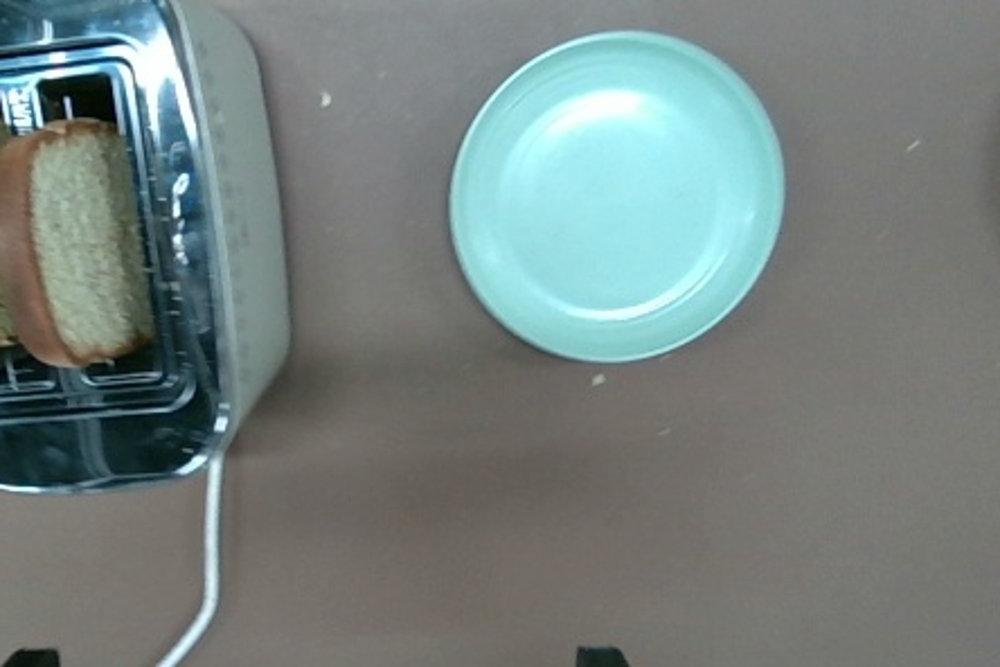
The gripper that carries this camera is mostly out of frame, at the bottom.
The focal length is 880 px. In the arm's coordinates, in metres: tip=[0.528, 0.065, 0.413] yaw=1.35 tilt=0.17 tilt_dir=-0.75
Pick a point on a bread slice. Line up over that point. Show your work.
Bread slice: pixel (66, 215)
Where the gripper would land: (416, 280)
Offset right in the picture ≈ -0.139 m
Offset up in the picture ≈ 0.065 m
Picture right, in the arm's axes = (cos(yaw), sin(yaw)) = (cos(1.35), sin(1.35)) = (0.219, 0.976)
Picture up, in the arm's axes = (-sin(yaw), cos(yaw)) = (-0.976, 0.219)
Move = offset right * picture right + offset up * picture up = -0.139 * (0.219, 0.976) + 0.065 * (-0.976, 0.219) = (-0.094, -0.121) m
New position = tip + move = (0.528, 0.065) + (-0.094, -0.121) = (0.434, -0.056) m
Length of the move = sqrt((-0.094)^2 + (-0.121)^2) = 0.153 m
Lined up to begin with (within 0.02 m)? 0.153 >= 0.02, so no
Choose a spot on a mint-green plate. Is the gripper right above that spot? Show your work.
Mint-green plate: pixel (618, 192)
Where the gripper would land: (416, 280)
Offset right in the picture ≈ 0.128 m
Offset up in the picture ≈ 0.055 m
Picture right, in the arm's axes = (cos(yaw), sin(yaw)) = (cos(1.35), sin(1.35)) = (0.219, 0.976)
Picture up, in the arm's axes = (-sin(yaw), cos(yaw)) = (-0.976, 0.219)
Move = offset right * picture right + offset up * picture up = 0.128 * (0.219, 0.976) + 0.055 * (-0.976, 0.219) = (-0.026, 0.137) m
New position = tip + move = (0.528, 0.065) + (-0.026, 0.137) = (0.502, 0.202) m
Length of the move = sqrt((-0.026)^2 + 0.137^2) = 0.139 m
Lined up (within 0.02 m)? 0.139 >= 0.02, so no
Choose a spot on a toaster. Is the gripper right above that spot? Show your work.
Toaster: pixel (37, 34)
Where the gripper would land: (416, 280)
Offset right in the picture ≈ -0.155 m
Offset up in the picture ≈ 0.142 m
Picture right, in the arm's axes = (cos(yaw), sin(yaw)) = (cos(1.35), sin(1.35)) = (0.219, 0.976)
Picture up, in the arm's axes = (-sin(yaw), cos(yaw)) = (-0.976, 0.219)
Move = offset right * picture right + offset up * picture up = -0.155 * (0.219, 0.976) + 0.142 * (-0.976, 0.219) = (-0.173, -0.120) m
New position = tip + move = (0.528, 0.065) + (-0.173, -0.120) = (0.355, -0.055) m
Length of the move = sqrt((-0.173)^2 + (-0.120)^2) = 0.211 m
Lined up (within 0.02 m)? 0.211 >= 0.02, so no
